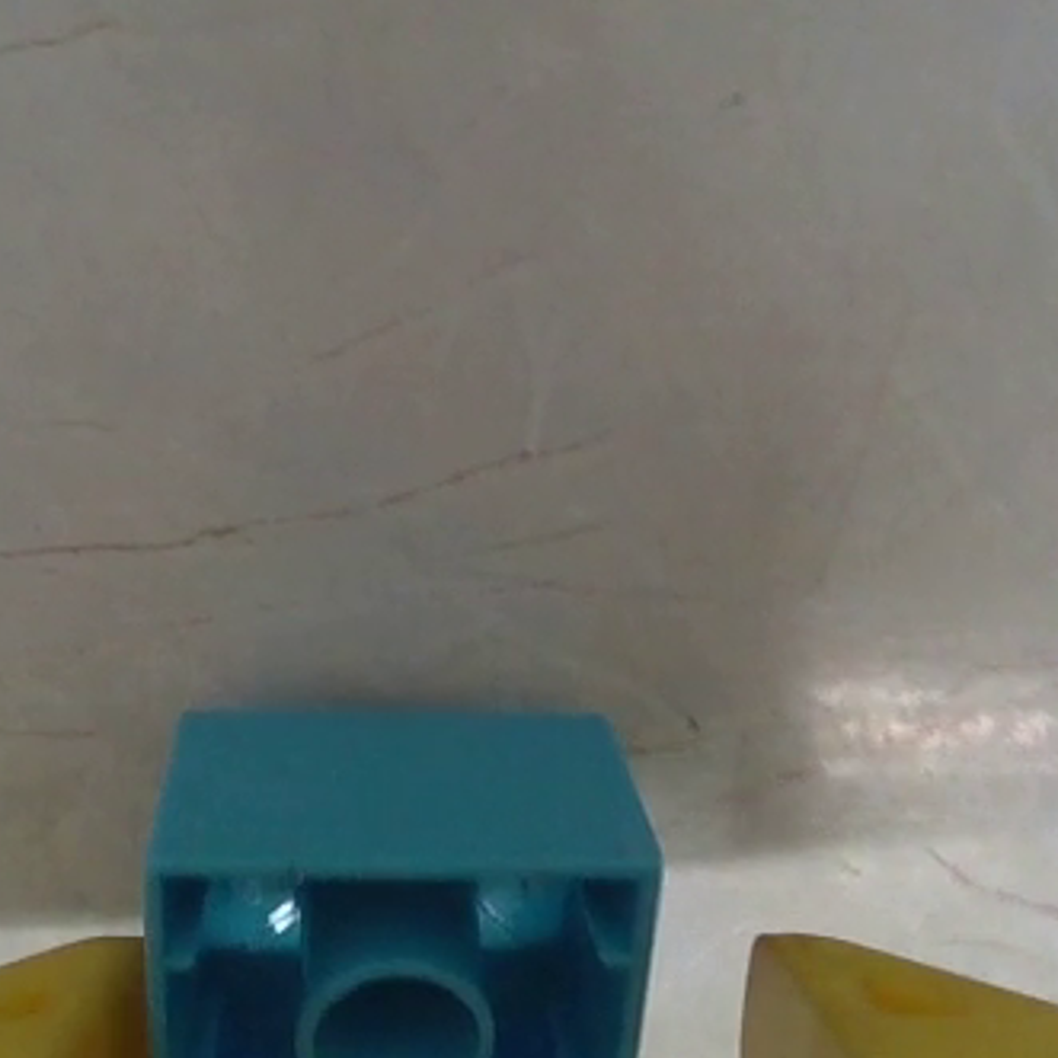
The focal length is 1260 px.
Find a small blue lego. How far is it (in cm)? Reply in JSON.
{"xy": [407, 902], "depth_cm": 8.0}
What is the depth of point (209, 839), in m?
0.077
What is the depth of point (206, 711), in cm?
9.6
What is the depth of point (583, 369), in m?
0.089
